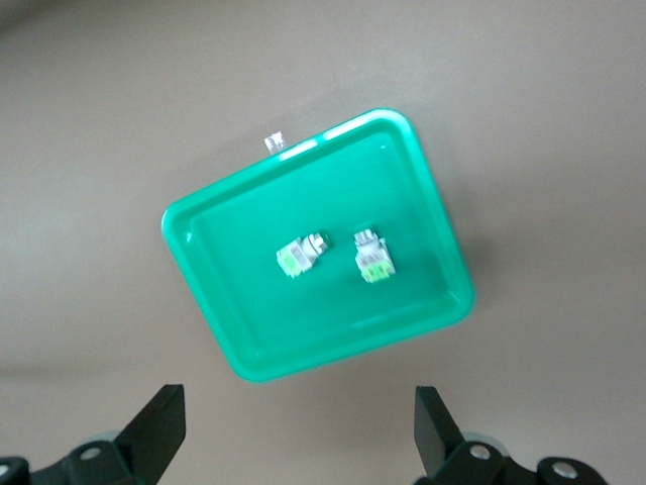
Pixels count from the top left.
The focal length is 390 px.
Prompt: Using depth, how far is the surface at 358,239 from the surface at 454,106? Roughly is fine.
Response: Roughly 18 cm.

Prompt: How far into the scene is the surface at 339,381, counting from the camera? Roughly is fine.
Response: 55 cm, roughly.

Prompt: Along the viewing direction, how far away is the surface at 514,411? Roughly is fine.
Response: The camera is 52 cm from the surface at 514,411.

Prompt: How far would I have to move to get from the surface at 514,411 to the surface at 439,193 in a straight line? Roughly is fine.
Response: Close to 31 cm.

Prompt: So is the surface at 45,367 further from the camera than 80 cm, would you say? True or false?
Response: False.

